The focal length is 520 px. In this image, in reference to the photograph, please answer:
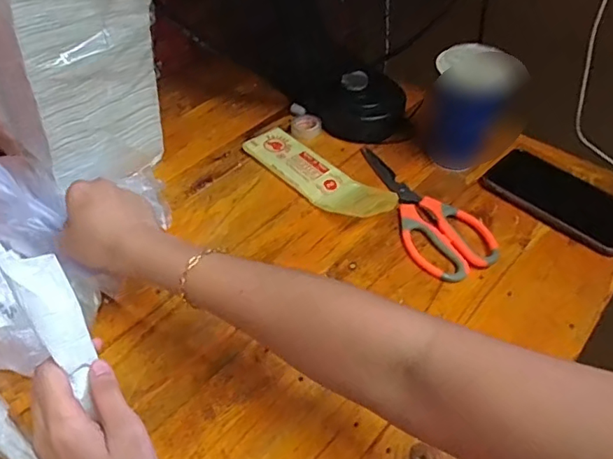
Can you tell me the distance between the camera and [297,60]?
679mm

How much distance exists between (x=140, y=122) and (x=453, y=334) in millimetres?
414

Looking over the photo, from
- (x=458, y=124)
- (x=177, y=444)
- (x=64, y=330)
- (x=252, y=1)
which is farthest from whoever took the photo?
(x=252, y=1)

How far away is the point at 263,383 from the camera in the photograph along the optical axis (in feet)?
1.369

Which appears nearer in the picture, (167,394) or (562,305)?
(167,394)

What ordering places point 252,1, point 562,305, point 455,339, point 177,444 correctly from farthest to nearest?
point 252,1 → point 562,305 → point 177,444 → point 455,339

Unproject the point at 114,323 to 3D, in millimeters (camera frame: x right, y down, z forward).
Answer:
(-166, 81, 453)

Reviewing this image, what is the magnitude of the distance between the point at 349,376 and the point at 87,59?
371 millimetres

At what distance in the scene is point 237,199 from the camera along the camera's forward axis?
559 millimetres

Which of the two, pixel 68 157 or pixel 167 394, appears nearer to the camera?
pixel 167 394

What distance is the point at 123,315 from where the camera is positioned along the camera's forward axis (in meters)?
0.459

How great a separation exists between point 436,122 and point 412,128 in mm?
57

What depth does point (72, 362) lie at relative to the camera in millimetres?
326

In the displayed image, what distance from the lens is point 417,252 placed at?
504mm

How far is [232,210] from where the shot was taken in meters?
0.549

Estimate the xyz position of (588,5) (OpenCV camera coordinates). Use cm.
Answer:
(25.7, -20.4, 47.9)

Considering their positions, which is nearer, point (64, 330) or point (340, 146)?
point (64, 330)

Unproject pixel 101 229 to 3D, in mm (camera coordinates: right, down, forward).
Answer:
(-155, 0, 395)

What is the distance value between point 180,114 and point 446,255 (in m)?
0.376

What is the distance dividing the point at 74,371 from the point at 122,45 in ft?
1.014

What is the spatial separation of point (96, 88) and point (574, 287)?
481 millimetres

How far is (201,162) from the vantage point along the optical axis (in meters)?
0.602

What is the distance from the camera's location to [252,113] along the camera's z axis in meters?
0.662
